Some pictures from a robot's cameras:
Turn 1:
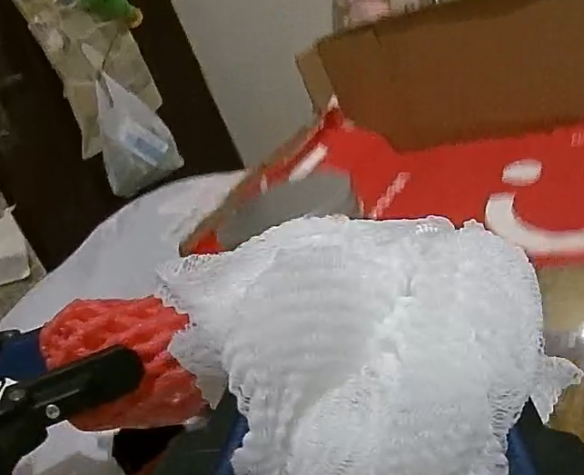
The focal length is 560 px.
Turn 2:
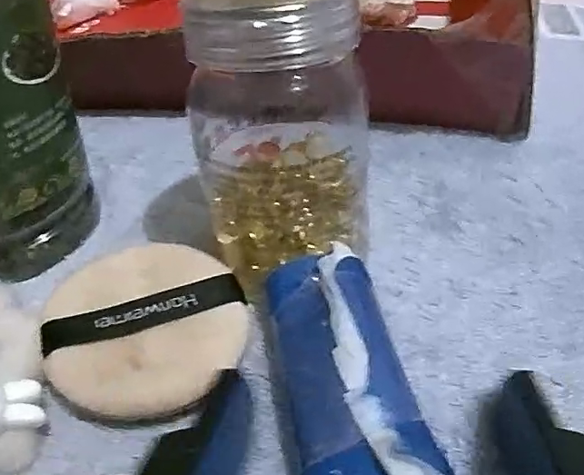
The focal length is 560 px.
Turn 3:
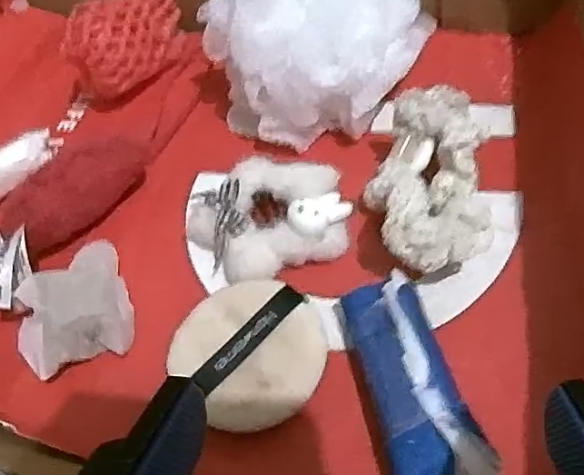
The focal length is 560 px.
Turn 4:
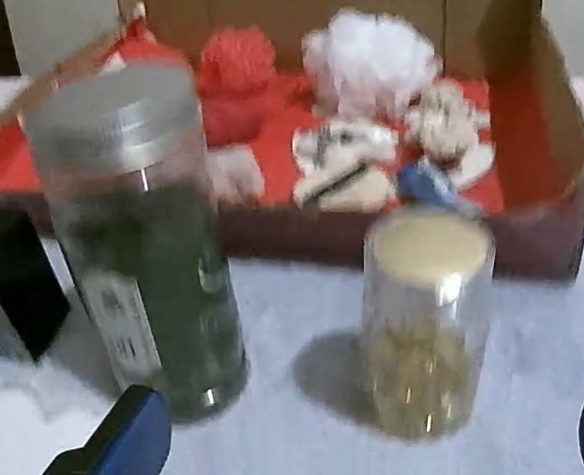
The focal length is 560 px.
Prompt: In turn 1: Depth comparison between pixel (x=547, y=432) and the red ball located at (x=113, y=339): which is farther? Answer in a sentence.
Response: My answer is the red ball located at (x=113, y=339).

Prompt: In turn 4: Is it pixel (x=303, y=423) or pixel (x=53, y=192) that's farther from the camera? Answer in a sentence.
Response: I think pixel (x=303, y=423).

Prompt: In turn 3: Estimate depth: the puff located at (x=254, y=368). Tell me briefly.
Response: 17.2 centimetres from the camera.

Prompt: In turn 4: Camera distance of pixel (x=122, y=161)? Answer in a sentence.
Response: It's roughly 15.1 centimetres from the lens.

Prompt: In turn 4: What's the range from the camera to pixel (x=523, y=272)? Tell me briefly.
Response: 25.0 centimetres or so.

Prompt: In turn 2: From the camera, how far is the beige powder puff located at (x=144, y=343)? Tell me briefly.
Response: 12.6 centimetres.

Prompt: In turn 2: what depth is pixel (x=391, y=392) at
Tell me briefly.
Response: 10.5 centimetres, roughly.

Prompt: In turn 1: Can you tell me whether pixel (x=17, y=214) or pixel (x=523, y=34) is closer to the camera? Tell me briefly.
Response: Should be pixel (x=523, y=34).

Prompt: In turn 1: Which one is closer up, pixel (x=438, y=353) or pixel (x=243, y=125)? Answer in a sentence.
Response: That's pixel (x=438, y=353).

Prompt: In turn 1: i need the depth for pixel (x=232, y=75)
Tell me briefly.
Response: Looks like 175.9 centimetres.

